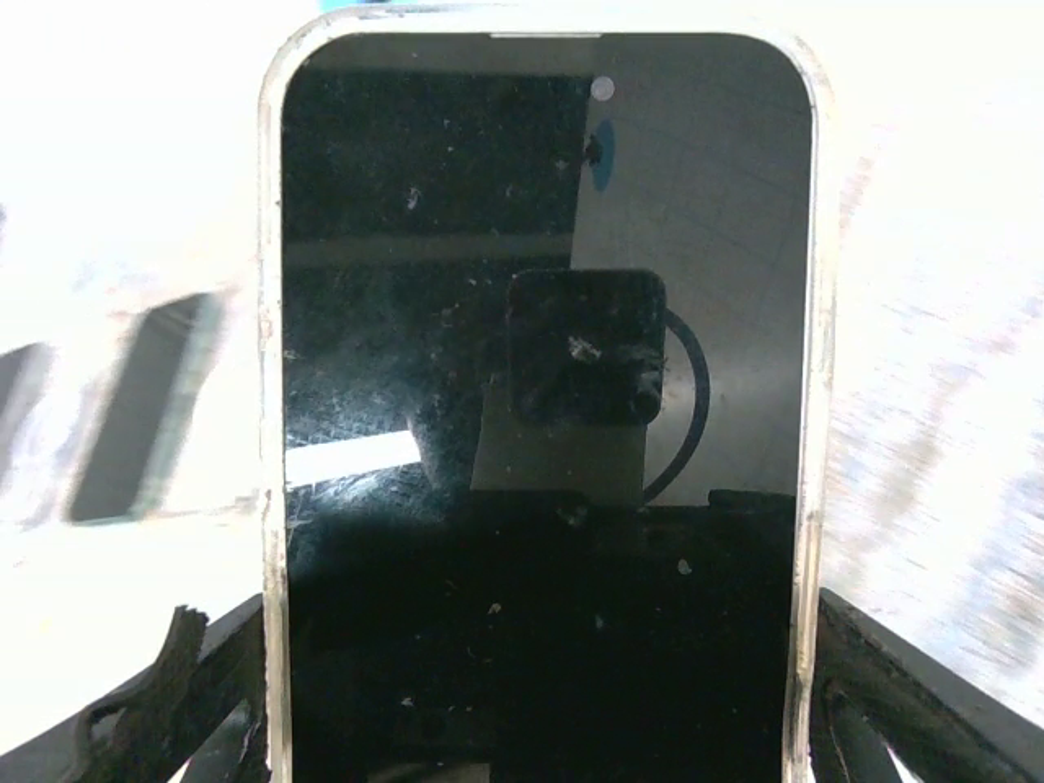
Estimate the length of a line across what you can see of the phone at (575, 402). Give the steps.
True size ≈ 6.8 cm
Edge pixels: (283, 402), (800, 402)
Apparent size = 800 - 283 = 517 px
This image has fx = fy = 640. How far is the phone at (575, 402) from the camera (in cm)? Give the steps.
Depth = focal length × true size / apparent size = 640 × 6.8 / 517 = 8.4 cm
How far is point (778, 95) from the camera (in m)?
0.080
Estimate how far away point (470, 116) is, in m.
0.080
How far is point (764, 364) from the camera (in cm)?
8.3
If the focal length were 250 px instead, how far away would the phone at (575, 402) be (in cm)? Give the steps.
Depth = focal length × true size / apparent size = 250 × 6.8 / 517 = 3.3 cm
